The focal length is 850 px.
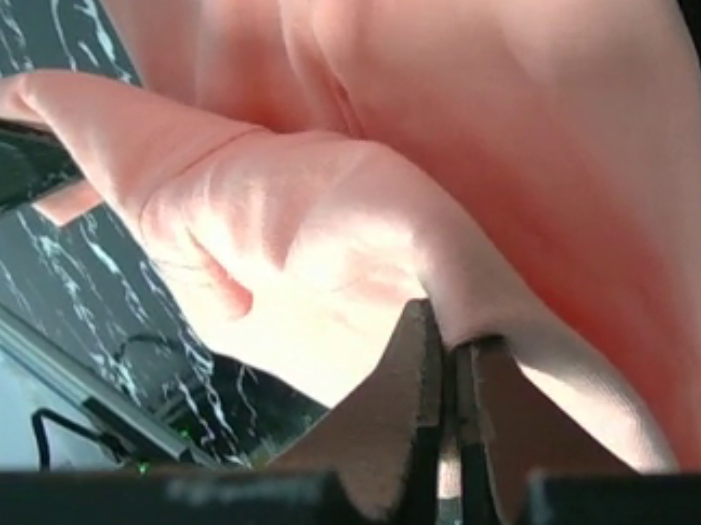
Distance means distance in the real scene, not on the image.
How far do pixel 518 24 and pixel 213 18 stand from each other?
0.111 m

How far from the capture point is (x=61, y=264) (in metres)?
0.570

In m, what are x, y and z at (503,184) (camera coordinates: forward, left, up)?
(0.203, -0.037, 0.019)

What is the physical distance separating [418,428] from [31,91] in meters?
0.205

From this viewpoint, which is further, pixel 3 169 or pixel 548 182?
pixel 3 169

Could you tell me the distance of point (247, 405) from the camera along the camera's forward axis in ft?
1.586

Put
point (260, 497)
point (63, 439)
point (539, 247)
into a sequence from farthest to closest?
point (63, 439)
point (539, 247)
point (260, 497)

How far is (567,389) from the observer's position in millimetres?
145

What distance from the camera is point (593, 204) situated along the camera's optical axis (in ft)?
0.615

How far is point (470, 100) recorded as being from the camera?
0.645 feet

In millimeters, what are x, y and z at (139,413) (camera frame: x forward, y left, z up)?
(671, 156, -113)

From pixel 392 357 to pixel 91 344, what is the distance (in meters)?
0.565

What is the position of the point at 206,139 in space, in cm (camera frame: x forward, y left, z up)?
(22.8, 3.7, 3.3)

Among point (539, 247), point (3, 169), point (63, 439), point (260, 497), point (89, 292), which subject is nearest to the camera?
point (260, 497)

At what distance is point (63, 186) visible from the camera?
27.6cm

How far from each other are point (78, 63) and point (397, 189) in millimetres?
242

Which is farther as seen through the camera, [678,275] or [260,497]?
[678,275]

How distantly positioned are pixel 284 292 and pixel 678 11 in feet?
0.357

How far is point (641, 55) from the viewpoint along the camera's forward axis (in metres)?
0.155

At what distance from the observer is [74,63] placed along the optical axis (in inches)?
14.54

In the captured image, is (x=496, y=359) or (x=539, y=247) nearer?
(x=496, y=359)

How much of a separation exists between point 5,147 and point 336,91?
106 mm

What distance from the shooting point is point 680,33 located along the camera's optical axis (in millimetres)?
149
